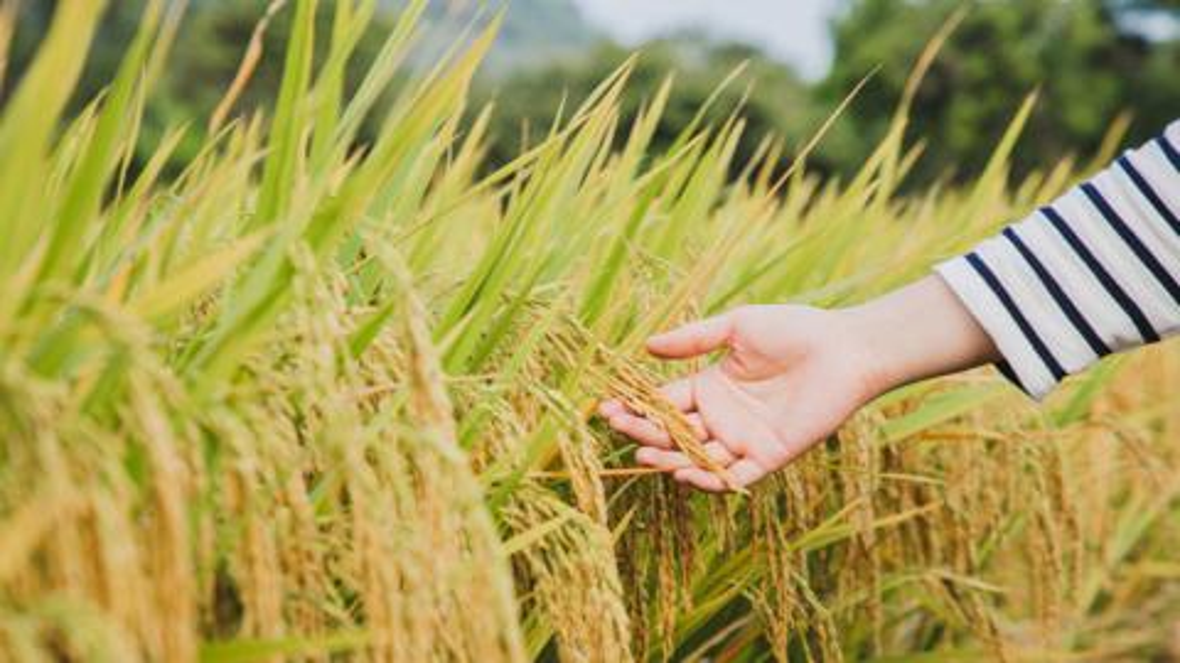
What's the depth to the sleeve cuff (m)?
About 1.22m.
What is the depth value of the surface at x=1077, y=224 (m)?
1.23m from the camera.
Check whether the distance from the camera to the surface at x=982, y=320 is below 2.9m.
yes
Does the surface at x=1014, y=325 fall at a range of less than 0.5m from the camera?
no
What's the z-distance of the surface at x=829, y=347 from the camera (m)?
That's 1.20m.
